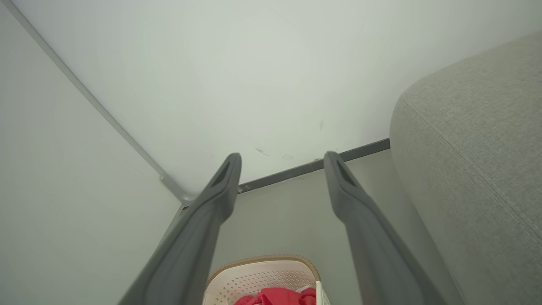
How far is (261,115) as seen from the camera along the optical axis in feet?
2.611

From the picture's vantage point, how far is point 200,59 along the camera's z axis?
699 millimetres

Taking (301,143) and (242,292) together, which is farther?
(301,143)

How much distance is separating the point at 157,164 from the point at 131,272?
47.7 cm

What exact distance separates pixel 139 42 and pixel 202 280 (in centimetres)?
87.8

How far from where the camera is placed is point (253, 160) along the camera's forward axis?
0.932 meters

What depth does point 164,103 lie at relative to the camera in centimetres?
81.6

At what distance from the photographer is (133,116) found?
870 mm

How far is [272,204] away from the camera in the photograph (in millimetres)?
903

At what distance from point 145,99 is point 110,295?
70.4cm

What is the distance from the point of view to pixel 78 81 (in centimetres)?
80.2

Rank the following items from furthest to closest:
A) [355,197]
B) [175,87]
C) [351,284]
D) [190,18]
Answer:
[175,87]
[190,18]
[351,284]
[355,197]

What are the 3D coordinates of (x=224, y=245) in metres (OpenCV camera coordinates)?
(-0.196, 0.308, 0.858)

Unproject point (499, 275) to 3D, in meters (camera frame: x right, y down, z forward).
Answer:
(0.235, 0.111, 0.208)

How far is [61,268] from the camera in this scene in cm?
59.6

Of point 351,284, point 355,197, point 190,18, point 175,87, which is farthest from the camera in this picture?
point 175,87

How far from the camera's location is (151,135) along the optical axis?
0.918 metres

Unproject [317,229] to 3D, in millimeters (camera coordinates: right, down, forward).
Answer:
(150, 204, 712)

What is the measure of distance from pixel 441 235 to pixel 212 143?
2.636ft

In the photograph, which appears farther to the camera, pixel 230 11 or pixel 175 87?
pixel 175 87

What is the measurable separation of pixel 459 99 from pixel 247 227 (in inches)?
30.21

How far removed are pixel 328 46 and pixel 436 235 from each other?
1.851 ft
